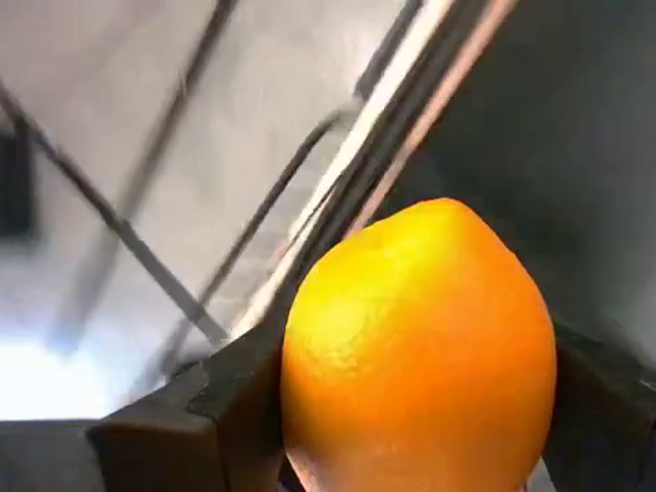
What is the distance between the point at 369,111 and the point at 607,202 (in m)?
0.16

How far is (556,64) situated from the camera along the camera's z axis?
257mm

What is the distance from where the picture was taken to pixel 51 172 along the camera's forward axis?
156.5 cm

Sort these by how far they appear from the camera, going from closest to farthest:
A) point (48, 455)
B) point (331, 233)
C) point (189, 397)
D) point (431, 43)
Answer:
point (48, 455) < point (189, 397) < point (431, 43) < point (331, 233)

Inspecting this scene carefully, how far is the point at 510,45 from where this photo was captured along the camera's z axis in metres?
0.27

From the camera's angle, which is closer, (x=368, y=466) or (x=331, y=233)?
(x=368, y=466)

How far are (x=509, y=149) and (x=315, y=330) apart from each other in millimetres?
241

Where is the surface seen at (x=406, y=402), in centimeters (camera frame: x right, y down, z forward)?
(1.3, 2.5, 7.1)

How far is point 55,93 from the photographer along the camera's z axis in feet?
5.36

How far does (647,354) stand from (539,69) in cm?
18.3

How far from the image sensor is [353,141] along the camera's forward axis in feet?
1.03

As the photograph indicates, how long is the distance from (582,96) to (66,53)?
5.782 feet

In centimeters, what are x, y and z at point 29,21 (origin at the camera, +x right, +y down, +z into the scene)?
(-108.0, -81.7, 170.3)

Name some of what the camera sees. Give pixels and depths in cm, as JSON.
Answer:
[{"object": "smooth orange lemon", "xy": [417, 342], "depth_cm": 7.1}]

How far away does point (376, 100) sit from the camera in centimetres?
30.1

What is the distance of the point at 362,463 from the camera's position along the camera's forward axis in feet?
0.24

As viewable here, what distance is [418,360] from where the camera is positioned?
7.1cm

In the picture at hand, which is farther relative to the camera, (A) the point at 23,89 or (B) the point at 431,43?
(A) the point at 23,89
